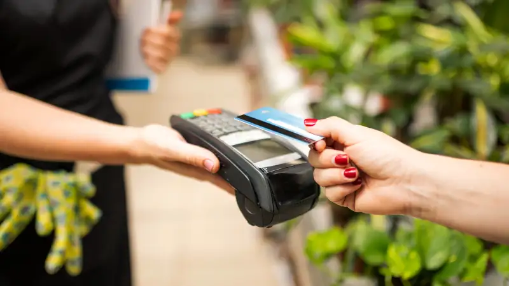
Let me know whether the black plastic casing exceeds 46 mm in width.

Yes.

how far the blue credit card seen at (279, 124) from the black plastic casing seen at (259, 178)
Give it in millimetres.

50

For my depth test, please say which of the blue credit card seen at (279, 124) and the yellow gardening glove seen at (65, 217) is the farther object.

yellow gardening glove

